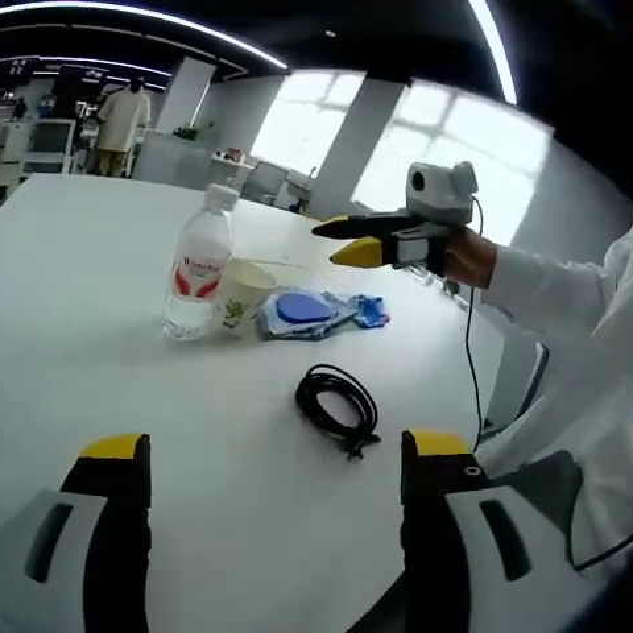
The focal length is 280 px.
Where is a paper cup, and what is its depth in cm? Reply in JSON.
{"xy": [245, 289], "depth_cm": 31.4}
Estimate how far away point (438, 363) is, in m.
0.56
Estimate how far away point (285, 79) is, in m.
3.47
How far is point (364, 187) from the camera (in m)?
2.75
